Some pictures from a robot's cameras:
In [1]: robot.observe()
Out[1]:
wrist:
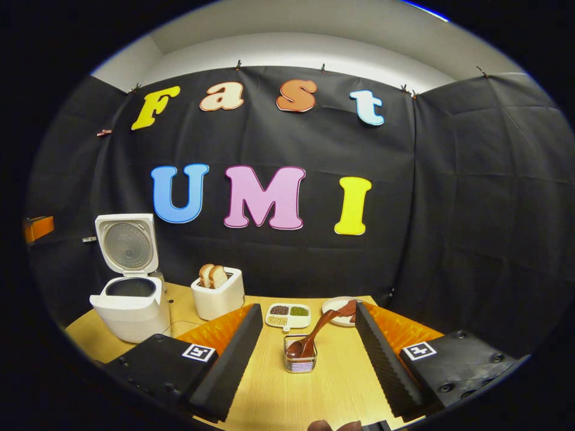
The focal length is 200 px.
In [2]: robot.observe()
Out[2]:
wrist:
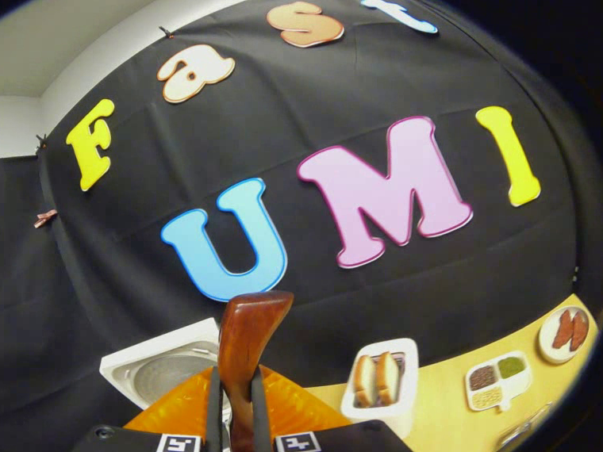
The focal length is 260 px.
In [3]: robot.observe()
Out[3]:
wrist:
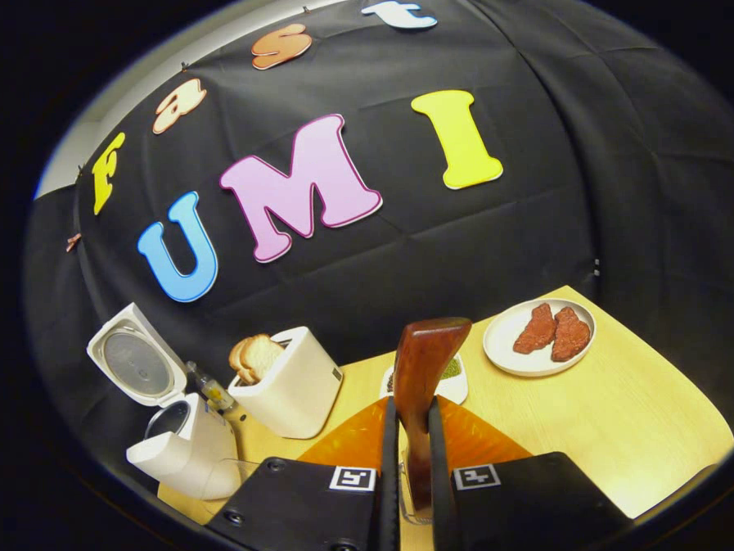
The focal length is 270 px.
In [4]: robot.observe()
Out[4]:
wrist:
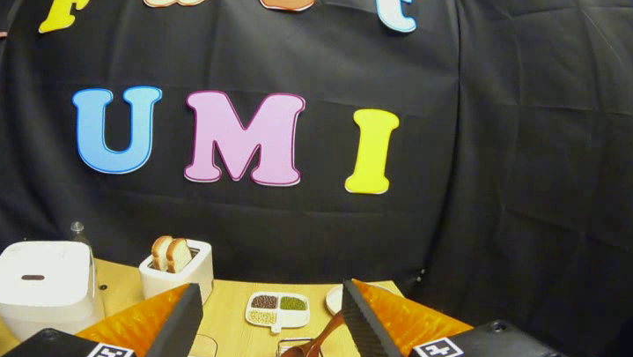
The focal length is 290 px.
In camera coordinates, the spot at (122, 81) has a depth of 71.1 centimeters.
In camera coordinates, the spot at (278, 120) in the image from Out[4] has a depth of 84.7 centimeters.
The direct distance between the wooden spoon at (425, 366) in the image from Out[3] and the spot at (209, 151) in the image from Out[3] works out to 82.7 centimeters.
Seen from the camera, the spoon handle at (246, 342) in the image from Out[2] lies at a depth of 10.2 centimeters.
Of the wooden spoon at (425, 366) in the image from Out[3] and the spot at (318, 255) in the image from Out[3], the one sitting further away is the spot at (318, 255) in the image from Out[3].
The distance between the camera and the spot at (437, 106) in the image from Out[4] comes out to 98.4 centimeters.
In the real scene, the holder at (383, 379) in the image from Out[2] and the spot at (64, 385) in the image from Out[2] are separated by 112.7 centimeters, point to point.
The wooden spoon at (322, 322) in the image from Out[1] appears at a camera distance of 38.1 centimeters.
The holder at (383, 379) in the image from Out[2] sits 33.9 centimeters from the camera.
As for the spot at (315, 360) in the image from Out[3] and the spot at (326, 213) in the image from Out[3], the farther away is the spot at (326, 213) in the image from Out[3].
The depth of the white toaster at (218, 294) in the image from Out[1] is 53.5 centimeters.
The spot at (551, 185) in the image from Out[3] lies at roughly 52.9 centimeters from the camera.
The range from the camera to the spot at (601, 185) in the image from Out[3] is 44.8 centimeters.
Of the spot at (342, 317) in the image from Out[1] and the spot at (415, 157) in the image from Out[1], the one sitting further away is the spot at (415, 157) in the image from Out[1].
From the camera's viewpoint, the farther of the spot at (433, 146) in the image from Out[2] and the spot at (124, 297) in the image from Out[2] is the spot at (124, 297) in the image from Out[2].
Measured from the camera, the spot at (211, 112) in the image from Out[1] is 82.6 centimeters away.
